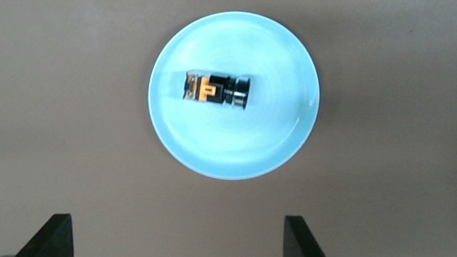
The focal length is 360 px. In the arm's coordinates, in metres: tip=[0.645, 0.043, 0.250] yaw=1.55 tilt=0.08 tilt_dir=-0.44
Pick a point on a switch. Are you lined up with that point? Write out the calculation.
Switch: pixel (216, 89)
Spot straight below the gripper: (198, 118)
Error right in the picture: about 0.019 m
Error up in the picture: about 0.037 m
Picture right, in the arm's axes = (cos(yaw), sin(yaw)) = (cos(1.55), sin(1.55)) = (0.021, 1.000)
Picture up, in the arm's axes = (-sin(yaw), cos(yaw)) = (-1.000, 0.021)
Move = error right * picture right + error up * picture up = 0.019 * (0.021, 1.000) + 0.037 * (-1.000, 0.021) = (-0.037, 0.020) m
Goal = tip + move = (0.645, 0.043) + (-0.037, 0.020) = (0.608, 0.063) m
Distance to move = sqrt((-0.037)^2 + 0.020^2) = 0.042 m
Lined up (within 0.02 m)? 0.042 >= 0.02, so no
